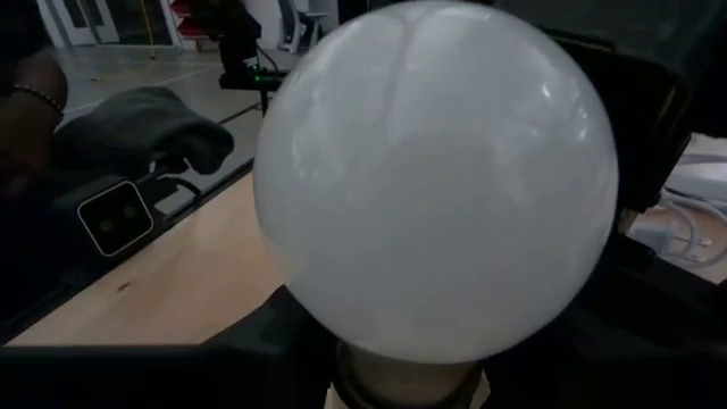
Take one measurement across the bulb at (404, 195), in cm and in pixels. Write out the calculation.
Real size: about 5.8 cm
Edge pixels: (275, 257), (601, 103)
Apparent size = sqrt((601 - 275)^2 + (257 - 103)^2) = 361 px
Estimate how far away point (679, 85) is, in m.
0.081
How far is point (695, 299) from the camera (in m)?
0.110
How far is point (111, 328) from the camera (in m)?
0.216
